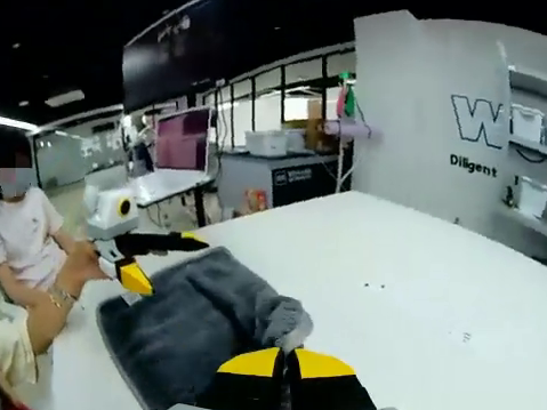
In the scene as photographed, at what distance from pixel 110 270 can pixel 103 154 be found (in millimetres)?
6396

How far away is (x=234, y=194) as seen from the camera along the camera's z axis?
9.859 ft

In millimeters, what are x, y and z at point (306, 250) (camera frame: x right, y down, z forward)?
(84, 115, 598)

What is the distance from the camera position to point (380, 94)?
7.760ft

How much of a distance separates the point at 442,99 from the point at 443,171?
0.79 meters

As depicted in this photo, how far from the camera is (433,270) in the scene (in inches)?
19.17

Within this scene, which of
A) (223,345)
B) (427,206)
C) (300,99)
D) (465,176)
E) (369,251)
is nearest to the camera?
(223,345)

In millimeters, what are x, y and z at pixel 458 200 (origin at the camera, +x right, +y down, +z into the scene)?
(1949, -126, 2022)

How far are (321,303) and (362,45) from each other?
3.01 m

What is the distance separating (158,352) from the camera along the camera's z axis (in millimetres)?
282

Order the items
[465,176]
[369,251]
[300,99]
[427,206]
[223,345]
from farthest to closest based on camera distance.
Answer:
[300,99]
[427,206]
[465,176]
[369,251]
[223,345]

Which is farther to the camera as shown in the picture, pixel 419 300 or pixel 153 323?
pixel 419 300

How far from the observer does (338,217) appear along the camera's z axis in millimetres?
820

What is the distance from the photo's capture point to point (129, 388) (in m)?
0.21

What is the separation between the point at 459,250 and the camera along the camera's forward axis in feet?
1.87

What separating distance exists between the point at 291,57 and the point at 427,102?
9.587ft

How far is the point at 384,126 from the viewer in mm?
2444

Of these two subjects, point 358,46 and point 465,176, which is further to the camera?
point 358,46

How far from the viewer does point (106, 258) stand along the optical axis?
0.901 ft

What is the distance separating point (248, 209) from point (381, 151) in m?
1.67

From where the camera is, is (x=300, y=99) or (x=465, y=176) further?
(x=300, y=99)

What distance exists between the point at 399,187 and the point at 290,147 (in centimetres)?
130.0

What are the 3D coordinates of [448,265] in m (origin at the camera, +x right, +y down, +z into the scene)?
(0.460, 0.142, 0.500)
